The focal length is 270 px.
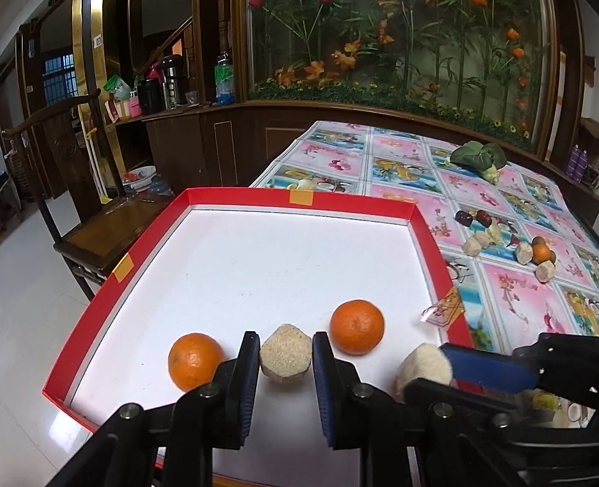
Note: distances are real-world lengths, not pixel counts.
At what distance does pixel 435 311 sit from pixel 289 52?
1.514m

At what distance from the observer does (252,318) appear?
0.181 meters

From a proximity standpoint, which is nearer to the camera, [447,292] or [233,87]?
[447,292]

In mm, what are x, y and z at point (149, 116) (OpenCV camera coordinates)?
(-879, -792, 1311)

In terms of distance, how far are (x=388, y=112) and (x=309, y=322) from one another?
1333 mm

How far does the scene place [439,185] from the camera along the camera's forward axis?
1.412ft

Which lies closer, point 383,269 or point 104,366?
point 104,366

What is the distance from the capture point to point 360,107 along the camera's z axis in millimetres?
1221

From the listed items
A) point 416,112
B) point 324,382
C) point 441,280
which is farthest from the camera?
point 416,112

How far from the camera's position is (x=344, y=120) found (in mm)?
1280

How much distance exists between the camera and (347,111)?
1250 mm

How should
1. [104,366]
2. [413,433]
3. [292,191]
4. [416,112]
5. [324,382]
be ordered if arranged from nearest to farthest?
[413,433], [324,382], [104,366], [292,191], [416,112]

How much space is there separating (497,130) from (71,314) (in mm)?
2530

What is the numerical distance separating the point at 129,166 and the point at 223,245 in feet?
6.567

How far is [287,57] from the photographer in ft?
4.016

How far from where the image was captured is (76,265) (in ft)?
2.452

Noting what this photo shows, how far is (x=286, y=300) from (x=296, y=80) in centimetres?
142.6

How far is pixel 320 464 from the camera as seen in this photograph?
0.104 meters

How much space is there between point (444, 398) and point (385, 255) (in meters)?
0.168

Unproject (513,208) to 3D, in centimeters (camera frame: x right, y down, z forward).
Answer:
(40.9, -7.8, 39.4)

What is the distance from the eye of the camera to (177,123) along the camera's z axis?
1317 millimetres

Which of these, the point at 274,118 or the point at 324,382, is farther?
the point at 274,118

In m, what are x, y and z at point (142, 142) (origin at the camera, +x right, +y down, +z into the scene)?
(-1.210, -0.829, 1.757)
